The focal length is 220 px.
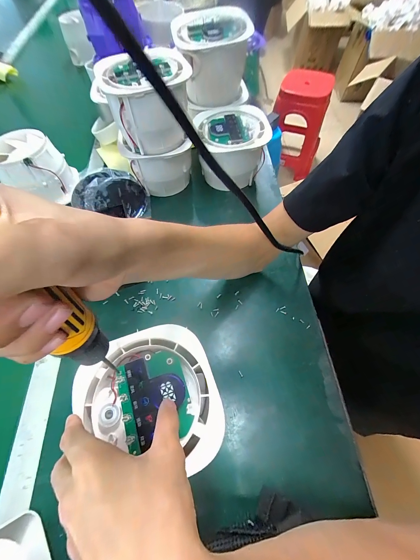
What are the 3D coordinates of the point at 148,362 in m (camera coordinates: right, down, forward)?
(-0.065, 0.089, 0.234)

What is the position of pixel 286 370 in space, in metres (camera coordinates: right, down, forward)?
(0.108, 0.130, 0.316)

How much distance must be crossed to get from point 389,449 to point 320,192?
0.49 m

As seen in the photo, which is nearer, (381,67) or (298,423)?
(298,423)

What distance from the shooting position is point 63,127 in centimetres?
104.5

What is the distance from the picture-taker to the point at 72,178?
0.48 metres

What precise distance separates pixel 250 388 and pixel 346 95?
9.020 ft

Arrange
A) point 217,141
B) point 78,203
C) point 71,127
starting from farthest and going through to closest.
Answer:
1. point 71,127
2. point 78,203
3. point 217,141

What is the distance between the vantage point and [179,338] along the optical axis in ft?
0.81

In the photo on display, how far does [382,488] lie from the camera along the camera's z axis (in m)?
0.37

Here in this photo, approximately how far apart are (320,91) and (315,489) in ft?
5.42

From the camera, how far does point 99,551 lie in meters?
0.11

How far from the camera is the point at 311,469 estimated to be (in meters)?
0.26

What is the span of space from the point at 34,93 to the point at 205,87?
33.46 inches

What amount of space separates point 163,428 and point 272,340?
211 millimetres

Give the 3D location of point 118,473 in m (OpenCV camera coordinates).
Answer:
(-0.055, 0.117, 0.130)

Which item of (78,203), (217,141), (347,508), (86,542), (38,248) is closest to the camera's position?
(38,248)

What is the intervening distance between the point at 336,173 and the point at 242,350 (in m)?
0.26

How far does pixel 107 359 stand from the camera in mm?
237

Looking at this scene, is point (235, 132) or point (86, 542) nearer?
point (86, 542)

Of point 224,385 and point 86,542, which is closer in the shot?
point 86,542

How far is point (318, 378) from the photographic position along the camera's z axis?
310 mm

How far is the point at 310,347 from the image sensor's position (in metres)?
0.33
